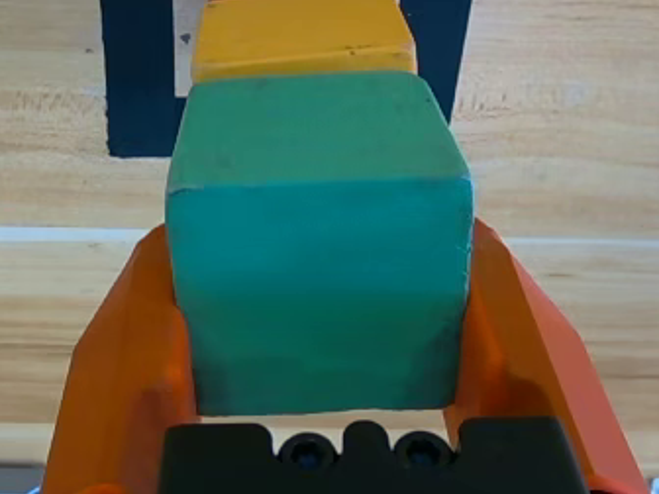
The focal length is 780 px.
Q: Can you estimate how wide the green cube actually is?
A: ~4.2cm.
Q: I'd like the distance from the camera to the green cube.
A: ~10.5cm.
